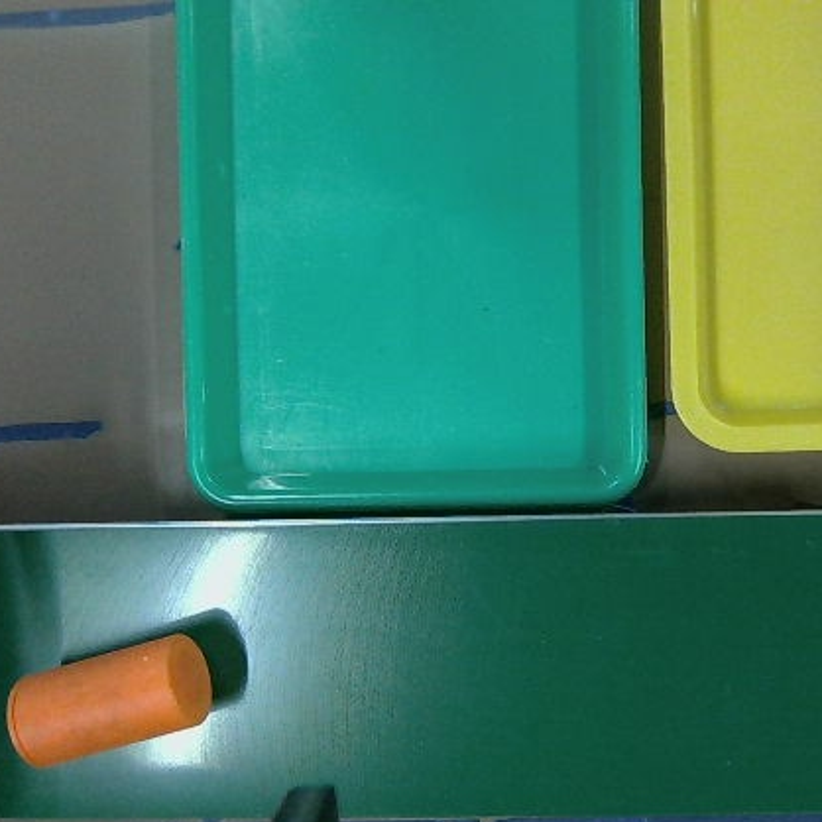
The along-axis distance from the fingertips to the orange cylinder seen at (126, 697) works out to 10.8 inches.
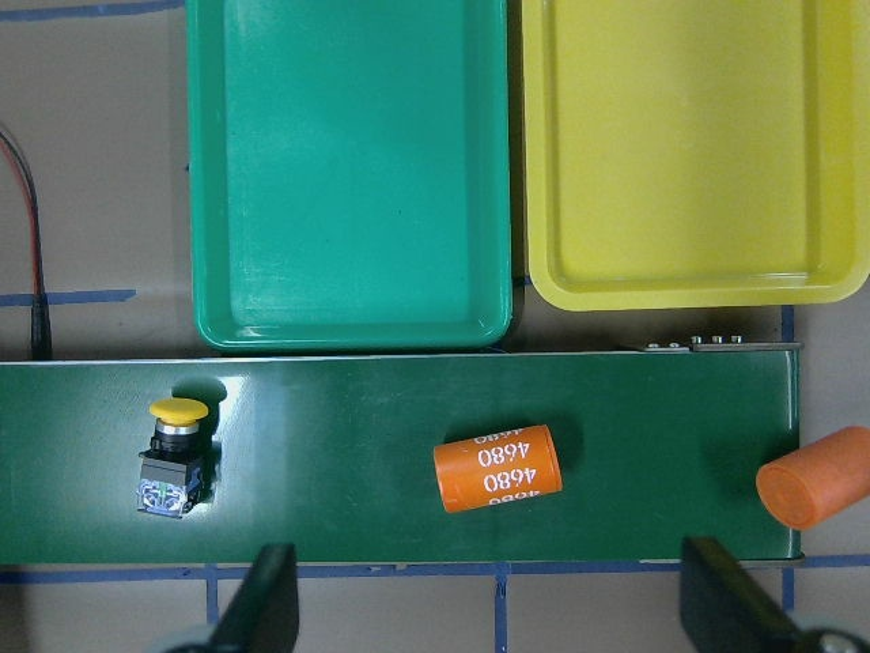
The along-axis distance from the fingertips to the orange cylinder seen at (511, 465) works out to 10.4 inches.
